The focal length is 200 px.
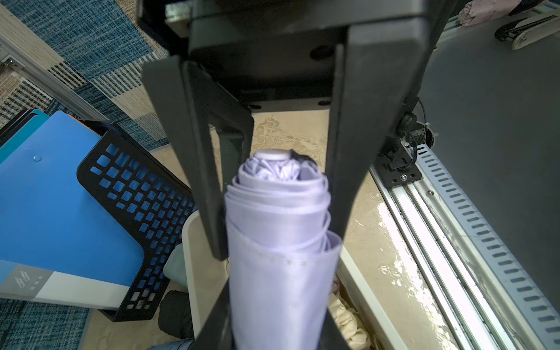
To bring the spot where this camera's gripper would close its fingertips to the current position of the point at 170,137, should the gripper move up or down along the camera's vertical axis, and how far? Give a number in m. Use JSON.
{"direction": "up", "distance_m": 0.062}

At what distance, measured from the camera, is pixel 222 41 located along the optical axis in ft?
0.202

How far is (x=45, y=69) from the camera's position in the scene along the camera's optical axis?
1.639 feet

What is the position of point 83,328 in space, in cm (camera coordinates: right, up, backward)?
(-43.0, -34.4, -45.0)

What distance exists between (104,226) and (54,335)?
0.301 m

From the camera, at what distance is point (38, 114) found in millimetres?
329

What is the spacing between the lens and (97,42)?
0.470 meters

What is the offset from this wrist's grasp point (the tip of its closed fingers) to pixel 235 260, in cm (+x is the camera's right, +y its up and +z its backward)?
(-1.1, 2.4, 3.3)

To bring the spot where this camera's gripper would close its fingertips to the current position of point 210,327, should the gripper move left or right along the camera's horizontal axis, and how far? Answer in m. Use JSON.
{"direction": "left", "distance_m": 0.018}

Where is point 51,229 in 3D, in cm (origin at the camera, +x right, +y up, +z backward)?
(-33.0, -8.4, -29.4)

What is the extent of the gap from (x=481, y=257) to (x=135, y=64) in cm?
83.0

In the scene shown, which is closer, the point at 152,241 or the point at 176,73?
the point at 176,73

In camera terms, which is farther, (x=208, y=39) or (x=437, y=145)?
(x=437, y=145)

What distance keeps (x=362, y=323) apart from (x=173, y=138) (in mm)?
336

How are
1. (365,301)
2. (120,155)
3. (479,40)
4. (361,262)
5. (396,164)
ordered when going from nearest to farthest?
1. (365,301)
2. (120,155)
3. (361,262)
4. (396,164)
5. (479,40)

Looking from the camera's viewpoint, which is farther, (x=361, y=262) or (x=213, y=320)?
(x=361, y=262)

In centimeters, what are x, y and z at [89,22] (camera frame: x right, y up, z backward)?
(-40.9, 31.1, -43.9)

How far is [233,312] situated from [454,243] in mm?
432

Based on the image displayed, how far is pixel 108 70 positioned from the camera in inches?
20.58

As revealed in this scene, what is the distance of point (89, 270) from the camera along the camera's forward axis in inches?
12.91

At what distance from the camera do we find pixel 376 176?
0.429 metres

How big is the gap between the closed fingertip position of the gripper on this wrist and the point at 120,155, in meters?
0.335

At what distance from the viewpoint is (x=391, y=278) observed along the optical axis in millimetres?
333

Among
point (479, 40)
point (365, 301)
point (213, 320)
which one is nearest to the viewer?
point (213, 320)

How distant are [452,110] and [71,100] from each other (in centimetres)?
99.7

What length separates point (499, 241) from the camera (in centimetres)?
31.9

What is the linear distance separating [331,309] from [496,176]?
1.652 feet
